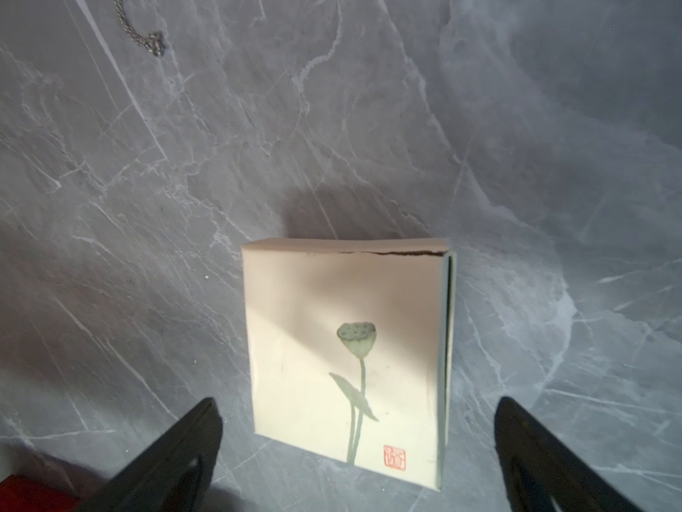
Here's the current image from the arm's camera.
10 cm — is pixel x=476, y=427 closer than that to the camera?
no
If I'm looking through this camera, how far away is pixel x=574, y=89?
12.8 cm
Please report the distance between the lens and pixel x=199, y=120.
15.7 cm
